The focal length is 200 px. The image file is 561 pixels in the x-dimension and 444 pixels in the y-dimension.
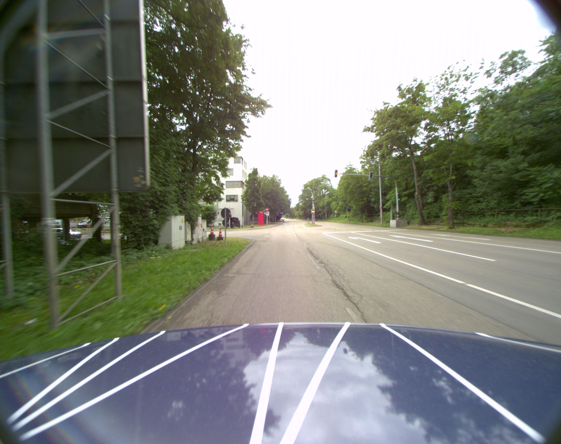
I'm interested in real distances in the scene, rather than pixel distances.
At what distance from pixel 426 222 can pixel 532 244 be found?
12.0 metres

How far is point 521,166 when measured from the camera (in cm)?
1182

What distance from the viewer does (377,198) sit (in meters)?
33.3

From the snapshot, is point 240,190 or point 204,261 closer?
point 204,261

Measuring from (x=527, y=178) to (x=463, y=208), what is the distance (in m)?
5.50

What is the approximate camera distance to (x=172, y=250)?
9.05 m

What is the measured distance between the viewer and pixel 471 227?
15884 millimetres

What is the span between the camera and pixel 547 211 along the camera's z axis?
469 inches

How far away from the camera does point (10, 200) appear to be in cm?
357

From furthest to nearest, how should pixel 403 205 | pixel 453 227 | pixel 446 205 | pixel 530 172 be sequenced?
pixel 403 205 → pixel 446 205 → pixel 453 227 → pixel 530 172

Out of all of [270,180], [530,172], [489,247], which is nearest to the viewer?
[489,247]

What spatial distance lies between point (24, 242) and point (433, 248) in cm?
1826

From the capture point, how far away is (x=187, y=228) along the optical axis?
1098cm

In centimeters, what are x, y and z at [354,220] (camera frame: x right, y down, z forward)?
(1616, -74, 4366)

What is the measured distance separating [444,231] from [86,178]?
22.3 metres

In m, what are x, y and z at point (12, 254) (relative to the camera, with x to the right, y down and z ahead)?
(-9.34, 1.05, 6.85)

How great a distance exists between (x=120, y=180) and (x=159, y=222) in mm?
6007

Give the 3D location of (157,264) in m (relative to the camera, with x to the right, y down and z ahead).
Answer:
(-4.41, 1.42, 7.00)

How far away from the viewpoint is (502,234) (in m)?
12.5

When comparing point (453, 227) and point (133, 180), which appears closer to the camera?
point (133, 180)

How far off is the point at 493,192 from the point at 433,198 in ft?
17.1

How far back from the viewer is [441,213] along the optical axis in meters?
20.4

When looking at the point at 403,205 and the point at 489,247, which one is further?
the point at 403,205
